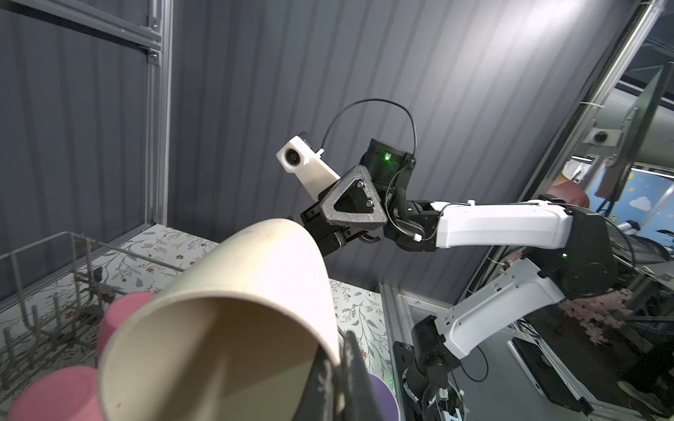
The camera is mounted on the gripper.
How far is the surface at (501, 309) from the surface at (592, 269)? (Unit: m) A straight line from the surface at (501, 309) to the surface at (592, 269) would be 0.129 metres long.
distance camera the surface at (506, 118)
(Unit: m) The distance from the camera to the surface at (506, 118) is 0.592 metres.
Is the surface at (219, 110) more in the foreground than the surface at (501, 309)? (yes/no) No.
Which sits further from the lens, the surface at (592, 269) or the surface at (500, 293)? Of the surface at (500, 293) and the surface at (592, 269), the one with the larger depth is the surface at (500, 293).
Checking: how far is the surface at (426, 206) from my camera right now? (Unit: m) From the viewpoint of this photo, the surface at (426, 206) is 0.383 metres away.
